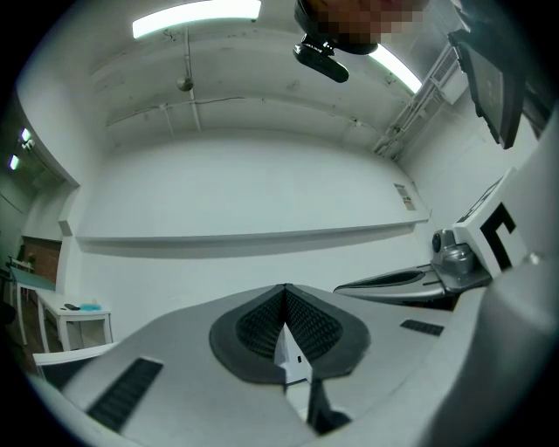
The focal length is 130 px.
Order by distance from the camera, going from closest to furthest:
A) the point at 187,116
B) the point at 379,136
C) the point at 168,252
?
the point at 168,252, the point at 187,116, the point at 379,136

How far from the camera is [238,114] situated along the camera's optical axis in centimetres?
133.3

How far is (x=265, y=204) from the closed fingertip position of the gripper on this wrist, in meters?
1.000

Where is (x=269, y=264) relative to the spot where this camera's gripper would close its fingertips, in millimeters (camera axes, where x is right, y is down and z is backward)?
(-103, 285, -922)

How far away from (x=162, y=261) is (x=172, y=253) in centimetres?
11.0

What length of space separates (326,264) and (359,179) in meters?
1.184

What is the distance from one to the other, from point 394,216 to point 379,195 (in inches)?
13.22

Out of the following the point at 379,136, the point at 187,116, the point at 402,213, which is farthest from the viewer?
the point at 379,136

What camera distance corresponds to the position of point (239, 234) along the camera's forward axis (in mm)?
941

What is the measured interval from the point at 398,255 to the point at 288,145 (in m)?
1.994

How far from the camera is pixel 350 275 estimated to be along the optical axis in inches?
44.11

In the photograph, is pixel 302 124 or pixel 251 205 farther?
pixel 302 124

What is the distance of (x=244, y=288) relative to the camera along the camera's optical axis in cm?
91.8

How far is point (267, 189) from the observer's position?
45.31 inches

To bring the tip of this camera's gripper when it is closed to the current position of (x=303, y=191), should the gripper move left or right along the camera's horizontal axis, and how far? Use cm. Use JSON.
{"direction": "right", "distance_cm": 20.4}

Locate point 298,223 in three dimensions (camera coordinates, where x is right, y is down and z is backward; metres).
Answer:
(0.140, 0.006, -1.070)

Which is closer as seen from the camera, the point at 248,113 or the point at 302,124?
the point at 248,113

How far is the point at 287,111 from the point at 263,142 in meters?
0.556

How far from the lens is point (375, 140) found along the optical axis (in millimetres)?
1799

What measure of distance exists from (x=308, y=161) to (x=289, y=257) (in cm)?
108.1

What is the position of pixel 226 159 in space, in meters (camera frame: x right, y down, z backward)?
(-0.555, -0.643, -1.212)

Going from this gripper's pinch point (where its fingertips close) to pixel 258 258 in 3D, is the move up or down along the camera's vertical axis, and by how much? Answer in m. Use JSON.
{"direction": "down", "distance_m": 0.243}

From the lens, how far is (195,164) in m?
1.115

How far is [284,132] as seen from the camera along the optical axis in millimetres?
1616

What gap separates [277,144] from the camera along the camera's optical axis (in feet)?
4.792

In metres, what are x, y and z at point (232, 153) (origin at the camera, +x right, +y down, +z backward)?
(-0.516, -0.739, -1.265)

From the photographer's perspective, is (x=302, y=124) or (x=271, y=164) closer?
(x=271, y=164)
